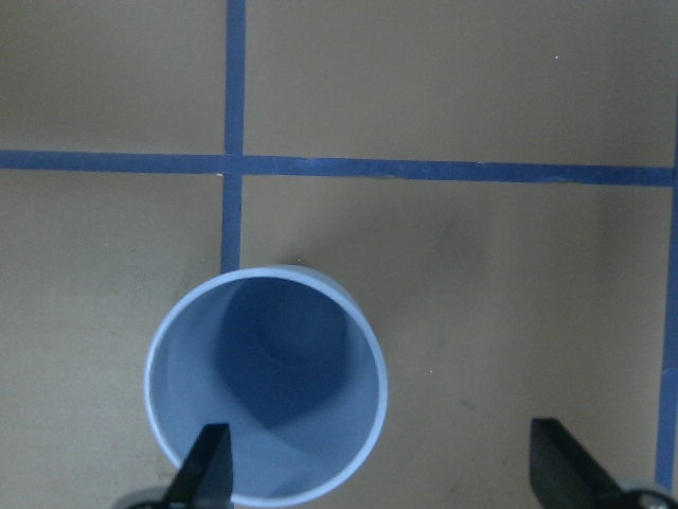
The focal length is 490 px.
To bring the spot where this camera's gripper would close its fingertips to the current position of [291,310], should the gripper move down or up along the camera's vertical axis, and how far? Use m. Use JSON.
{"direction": "up", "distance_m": 0.029}

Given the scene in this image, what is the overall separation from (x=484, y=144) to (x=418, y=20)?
0.07 meters

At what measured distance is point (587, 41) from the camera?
247mm

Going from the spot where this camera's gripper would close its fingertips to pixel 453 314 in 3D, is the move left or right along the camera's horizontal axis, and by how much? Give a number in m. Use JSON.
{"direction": "right", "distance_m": 0.047}

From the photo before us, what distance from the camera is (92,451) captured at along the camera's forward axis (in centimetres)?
26.6

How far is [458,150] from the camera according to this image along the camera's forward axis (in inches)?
9.91

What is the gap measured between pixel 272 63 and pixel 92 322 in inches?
6.53

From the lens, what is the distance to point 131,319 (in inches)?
10.28

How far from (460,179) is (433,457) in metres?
0.15

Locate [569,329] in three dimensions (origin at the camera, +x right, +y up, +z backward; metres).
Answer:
(0.119, -0.039, -0.256)

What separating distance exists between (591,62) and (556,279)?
0.364ft

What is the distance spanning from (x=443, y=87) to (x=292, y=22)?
83 mm

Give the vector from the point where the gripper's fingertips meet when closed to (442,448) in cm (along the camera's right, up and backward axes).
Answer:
(4.2, -4.5, -10.2)

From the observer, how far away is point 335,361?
256mm

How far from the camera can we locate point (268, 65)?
0.825 feet

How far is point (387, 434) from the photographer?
26.2 centimetres

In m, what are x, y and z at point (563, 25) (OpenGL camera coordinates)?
(0.111, 0.115, -0.247)

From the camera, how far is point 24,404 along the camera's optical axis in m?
0.27

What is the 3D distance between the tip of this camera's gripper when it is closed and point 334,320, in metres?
0.10

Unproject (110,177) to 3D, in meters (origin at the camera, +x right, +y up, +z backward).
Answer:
(-0.120, 0.040, -0.257)

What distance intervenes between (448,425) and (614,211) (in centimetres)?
14.0

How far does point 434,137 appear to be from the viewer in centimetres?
25.2
